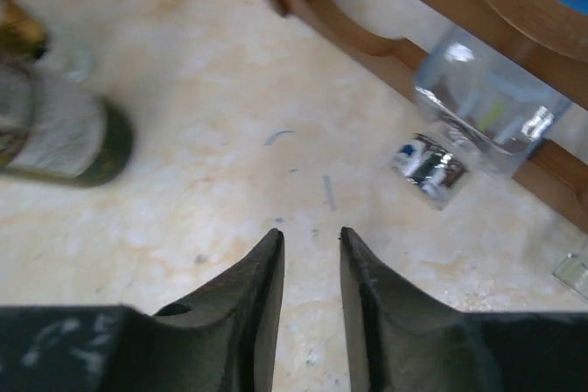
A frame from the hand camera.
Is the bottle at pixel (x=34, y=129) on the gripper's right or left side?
left
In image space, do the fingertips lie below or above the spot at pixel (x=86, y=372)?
above
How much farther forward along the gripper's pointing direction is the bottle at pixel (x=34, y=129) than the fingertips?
76 millimetres
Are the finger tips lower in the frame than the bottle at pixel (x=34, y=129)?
yes
